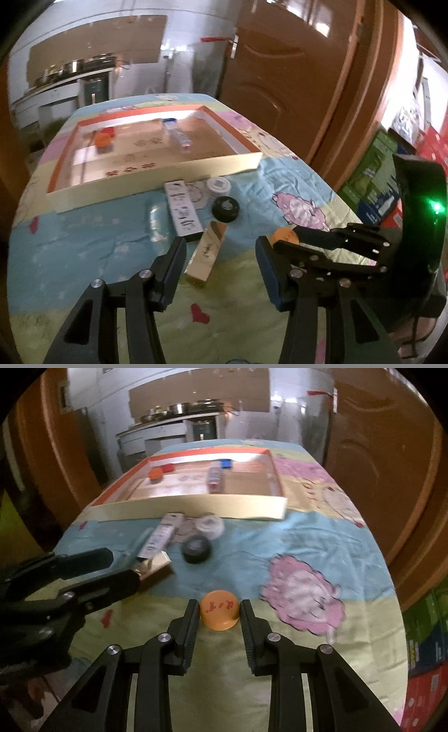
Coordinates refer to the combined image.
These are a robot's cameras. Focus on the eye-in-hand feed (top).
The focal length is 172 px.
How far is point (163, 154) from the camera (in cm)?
24.7
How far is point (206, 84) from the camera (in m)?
1.39
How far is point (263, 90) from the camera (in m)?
0.72
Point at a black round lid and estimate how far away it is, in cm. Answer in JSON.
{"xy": [225, 209], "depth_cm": 18.3}
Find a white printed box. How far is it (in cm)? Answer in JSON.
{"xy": [182, 210], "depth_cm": 17.3}
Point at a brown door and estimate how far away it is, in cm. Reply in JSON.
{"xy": [294, 84], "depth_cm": 54.6}
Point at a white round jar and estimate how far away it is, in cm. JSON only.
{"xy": [219, 187], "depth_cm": 20.5}
